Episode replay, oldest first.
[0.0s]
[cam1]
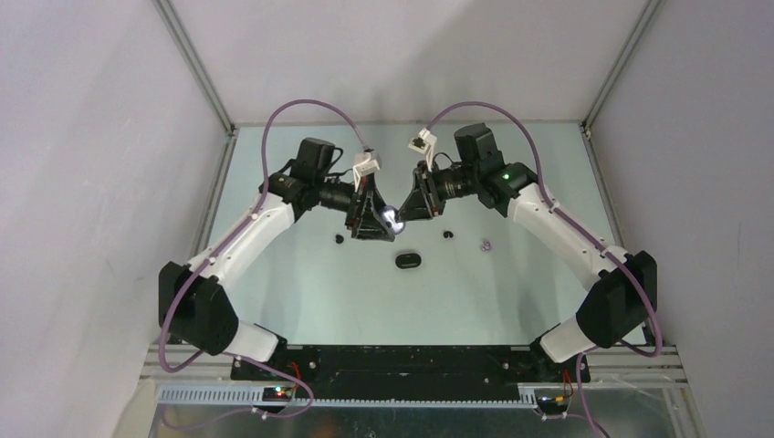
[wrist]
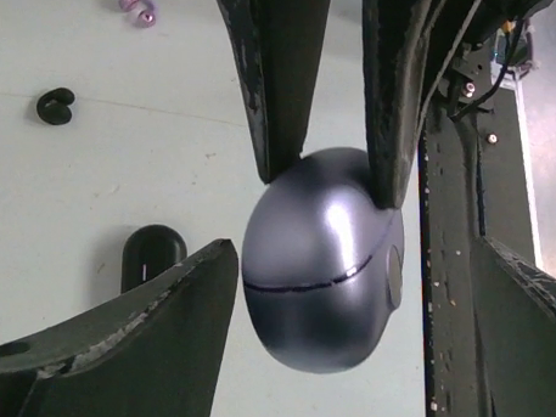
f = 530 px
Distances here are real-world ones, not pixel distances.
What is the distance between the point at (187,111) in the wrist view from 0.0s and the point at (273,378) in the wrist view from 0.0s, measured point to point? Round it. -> 21 centimetres.
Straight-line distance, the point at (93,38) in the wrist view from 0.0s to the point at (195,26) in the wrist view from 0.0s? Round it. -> 8 centimetres.
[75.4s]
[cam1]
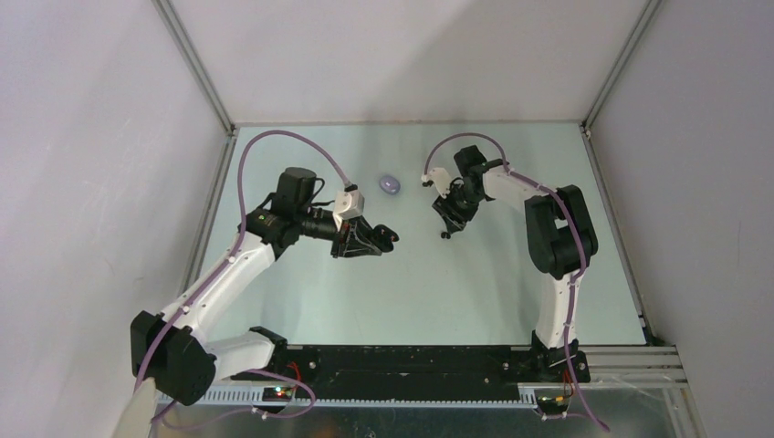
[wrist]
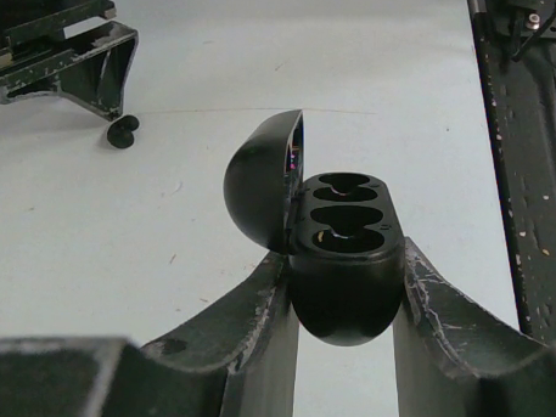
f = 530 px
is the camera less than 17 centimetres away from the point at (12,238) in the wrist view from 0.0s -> No.
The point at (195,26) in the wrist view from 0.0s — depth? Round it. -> 43 centimetres.
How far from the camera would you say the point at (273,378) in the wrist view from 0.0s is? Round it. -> 37 centimetres.
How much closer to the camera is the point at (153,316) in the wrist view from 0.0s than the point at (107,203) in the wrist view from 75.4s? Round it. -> 30 centimetres.
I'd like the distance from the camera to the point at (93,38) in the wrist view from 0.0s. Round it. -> 40 centimetres.
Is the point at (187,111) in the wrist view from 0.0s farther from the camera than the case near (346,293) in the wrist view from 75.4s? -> Yes.
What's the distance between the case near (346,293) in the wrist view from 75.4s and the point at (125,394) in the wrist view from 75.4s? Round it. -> 7 centimetres.
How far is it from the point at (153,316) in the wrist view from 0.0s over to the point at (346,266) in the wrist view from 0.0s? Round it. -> 4 centimetres.
